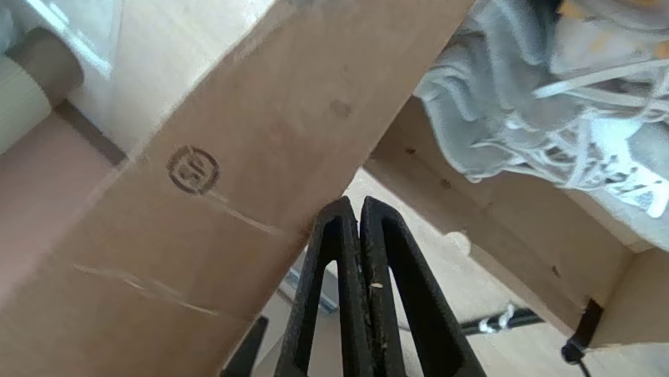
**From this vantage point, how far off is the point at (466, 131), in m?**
0.381 meters

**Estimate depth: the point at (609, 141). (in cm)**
37.4 centimeters

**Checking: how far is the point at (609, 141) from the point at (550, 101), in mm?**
81 millimeters

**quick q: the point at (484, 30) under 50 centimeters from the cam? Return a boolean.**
True

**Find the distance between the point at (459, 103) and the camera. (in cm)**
37.0 centimeters

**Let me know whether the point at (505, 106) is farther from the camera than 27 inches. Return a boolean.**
False

